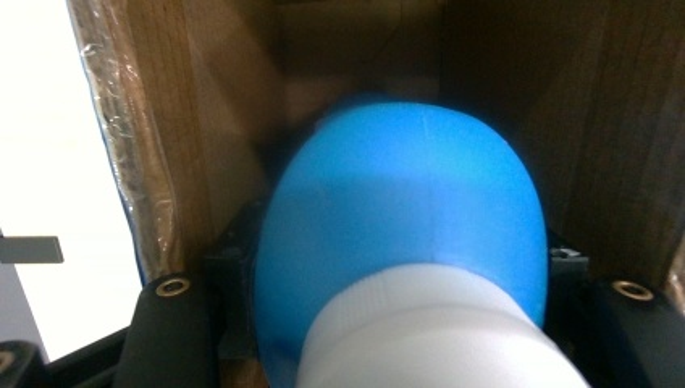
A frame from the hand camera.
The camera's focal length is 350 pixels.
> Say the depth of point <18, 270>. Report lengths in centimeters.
approx. 26.3cm
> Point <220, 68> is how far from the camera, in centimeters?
approx. 9.3cm
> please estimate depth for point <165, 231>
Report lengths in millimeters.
approx. 61mm
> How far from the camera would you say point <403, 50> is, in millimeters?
approx. 201mm
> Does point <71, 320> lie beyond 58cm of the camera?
no
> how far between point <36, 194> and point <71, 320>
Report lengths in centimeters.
approx. 10.5cm
